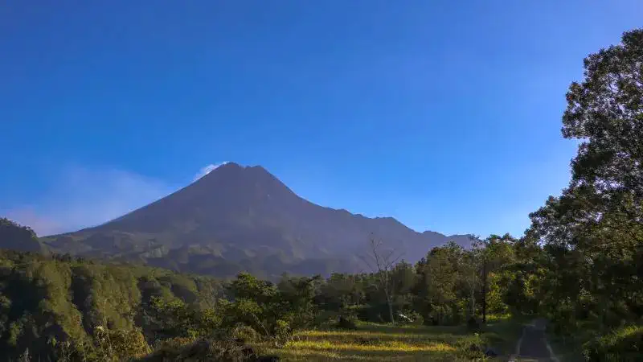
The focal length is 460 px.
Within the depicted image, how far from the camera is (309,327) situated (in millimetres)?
25500

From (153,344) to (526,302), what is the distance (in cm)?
3320

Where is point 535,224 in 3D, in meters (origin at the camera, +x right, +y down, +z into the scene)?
(9.46, 1.93, 20.31)

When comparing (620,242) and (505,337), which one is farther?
(505,337)

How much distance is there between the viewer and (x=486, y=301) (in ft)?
154

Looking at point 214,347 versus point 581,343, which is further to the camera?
point 581,343

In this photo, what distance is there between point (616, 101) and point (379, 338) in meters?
12.9

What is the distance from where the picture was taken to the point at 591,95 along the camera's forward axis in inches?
675

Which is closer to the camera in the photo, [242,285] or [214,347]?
[214,347]

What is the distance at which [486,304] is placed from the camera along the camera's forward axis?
4716 centimetres

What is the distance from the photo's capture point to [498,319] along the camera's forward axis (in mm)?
43375

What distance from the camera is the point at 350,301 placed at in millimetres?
54250

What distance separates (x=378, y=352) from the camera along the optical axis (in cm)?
1477

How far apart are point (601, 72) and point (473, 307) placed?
28.5 m

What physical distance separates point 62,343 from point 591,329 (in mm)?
20638

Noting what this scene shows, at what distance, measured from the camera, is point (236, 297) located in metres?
20.2

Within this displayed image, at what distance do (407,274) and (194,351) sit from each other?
4917cm

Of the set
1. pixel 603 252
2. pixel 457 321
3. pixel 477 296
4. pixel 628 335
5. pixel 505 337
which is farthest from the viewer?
pixel 477 296

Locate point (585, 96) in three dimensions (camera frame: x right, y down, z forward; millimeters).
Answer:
(9980, -3175, 17391)

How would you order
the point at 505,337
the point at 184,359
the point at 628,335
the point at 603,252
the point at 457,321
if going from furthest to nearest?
the point at 457,321, the point at 505,337, the point at 603,252, the point at 628,335, the point at 184,359

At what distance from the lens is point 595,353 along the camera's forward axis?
49.3 ft

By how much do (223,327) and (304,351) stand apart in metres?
5.80

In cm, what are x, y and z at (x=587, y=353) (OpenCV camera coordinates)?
(908, 588, 1568)
